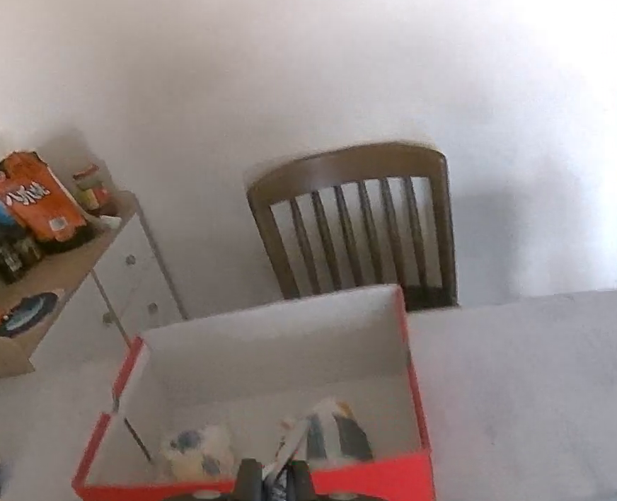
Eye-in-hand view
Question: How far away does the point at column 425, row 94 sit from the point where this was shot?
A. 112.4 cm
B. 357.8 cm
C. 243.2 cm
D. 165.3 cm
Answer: A. 112.4 cm

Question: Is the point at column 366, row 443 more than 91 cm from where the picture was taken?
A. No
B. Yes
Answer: A. No

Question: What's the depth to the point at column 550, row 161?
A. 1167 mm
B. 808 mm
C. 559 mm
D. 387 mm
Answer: A. 1167 mm

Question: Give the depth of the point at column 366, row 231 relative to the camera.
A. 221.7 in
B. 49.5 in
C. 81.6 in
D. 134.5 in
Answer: B. 49.5 in

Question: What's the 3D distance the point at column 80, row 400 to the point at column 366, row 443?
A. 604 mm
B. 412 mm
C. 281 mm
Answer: B. 412 mm

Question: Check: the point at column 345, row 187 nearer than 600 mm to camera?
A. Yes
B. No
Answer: B. No

